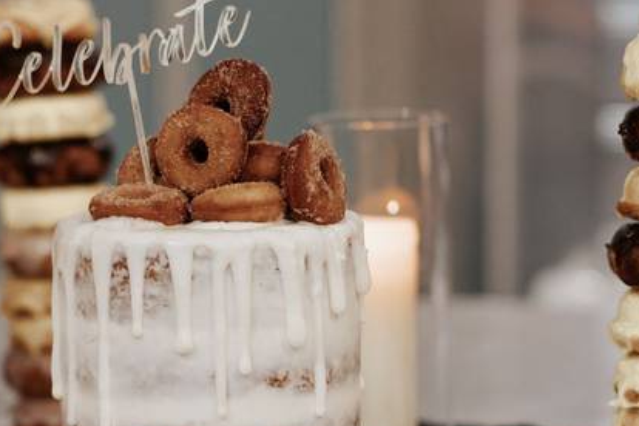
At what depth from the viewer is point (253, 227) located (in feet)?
3.56

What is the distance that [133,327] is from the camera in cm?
107

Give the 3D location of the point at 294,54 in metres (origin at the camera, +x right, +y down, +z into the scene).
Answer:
(-0.06, -0.35, 4.17)

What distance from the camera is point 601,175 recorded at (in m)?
3.90

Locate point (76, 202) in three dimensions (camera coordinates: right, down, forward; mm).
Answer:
(-201, -8, 1553)

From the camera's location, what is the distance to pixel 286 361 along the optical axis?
1.08 metres

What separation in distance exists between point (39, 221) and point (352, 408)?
0.50 metres

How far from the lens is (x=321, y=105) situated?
4151 millimetres

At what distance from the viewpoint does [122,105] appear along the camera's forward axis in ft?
13.7

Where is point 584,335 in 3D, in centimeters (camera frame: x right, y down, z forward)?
(31, 14, 213)

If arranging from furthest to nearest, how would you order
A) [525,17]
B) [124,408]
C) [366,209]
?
[525,17], [366,209], [124,408]

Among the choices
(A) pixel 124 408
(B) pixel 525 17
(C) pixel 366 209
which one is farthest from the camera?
(B) pixel 525 17

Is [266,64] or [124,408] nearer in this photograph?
[124,408]

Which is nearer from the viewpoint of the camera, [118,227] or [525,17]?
[118,227]

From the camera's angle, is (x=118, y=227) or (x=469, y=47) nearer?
(x=118, y=227)

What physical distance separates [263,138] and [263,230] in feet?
0.42

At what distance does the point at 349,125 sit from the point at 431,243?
0.12 meters

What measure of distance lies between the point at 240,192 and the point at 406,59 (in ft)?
9.46

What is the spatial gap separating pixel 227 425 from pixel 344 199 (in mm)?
162

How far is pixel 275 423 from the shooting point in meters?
1.08

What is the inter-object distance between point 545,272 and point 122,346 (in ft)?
9.47

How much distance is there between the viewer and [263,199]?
109cm

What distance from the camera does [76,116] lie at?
155 centimetres
